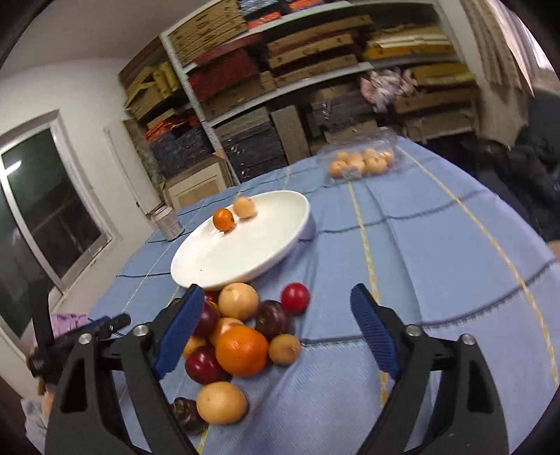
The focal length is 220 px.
The pale fruit at (244, 207) closer than 9 inches to the lens? (yes/no)
Answer:
no
What distance separates point (305, 118) from the white plate at (224, 259) in inches?
Answer:
51.3 inches
How far back from the lens is the large orange at (242, 350) in inches?
Answer:
6.1 inches
Does point (388, 239) or the white plate at (224, 259) sit farther from the camera?
Answer:
the white plate at (224, 259)
